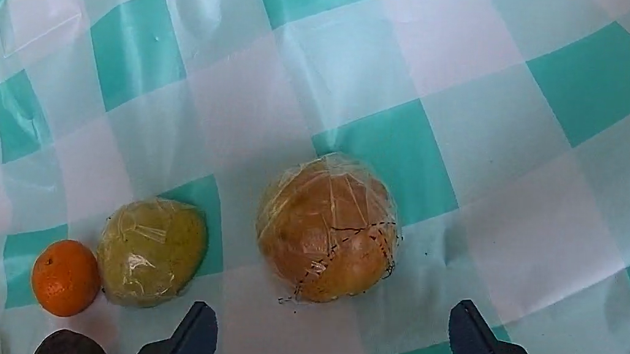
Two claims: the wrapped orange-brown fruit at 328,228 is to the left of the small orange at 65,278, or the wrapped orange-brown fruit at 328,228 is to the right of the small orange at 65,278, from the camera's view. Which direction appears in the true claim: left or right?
right
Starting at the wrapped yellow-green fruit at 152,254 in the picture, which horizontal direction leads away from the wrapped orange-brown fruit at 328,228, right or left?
left
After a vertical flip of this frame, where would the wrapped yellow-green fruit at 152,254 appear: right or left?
left
